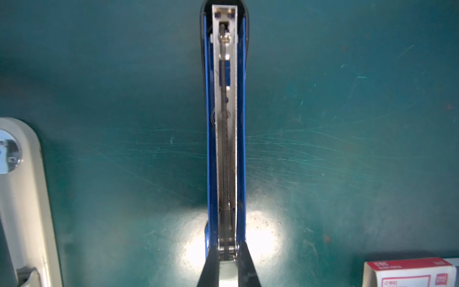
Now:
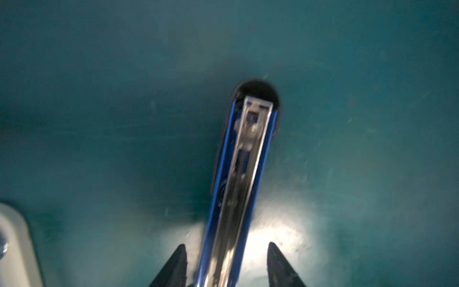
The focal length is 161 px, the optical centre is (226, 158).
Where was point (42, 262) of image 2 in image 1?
[52, 182]
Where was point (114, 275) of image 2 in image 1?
[120, 199]
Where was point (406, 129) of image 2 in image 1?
[395, 77]
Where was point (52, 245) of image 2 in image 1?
[63, 166]
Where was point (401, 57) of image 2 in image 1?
[393, 9]
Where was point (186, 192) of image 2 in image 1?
[193, 122]
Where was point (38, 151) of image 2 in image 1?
[58, 73]
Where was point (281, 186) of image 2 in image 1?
[280, 123]
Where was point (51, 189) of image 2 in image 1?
[67, 110]
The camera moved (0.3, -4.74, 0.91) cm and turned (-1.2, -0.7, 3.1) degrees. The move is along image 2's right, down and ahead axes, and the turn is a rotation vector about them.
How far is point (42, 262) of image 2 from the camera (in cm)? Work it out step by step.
Same point in image 1: (52, 182)
Lens distortion: small, but non-square pixels can throw off triangulation
Depth ≈ 11.3 cm
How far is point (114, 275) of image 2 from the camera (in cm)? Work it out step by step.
Same point in image 1: (120, 199)
Lens distortion: small, but non-square pixels can throw off triangulation
Depth ≈ 11.7 cm
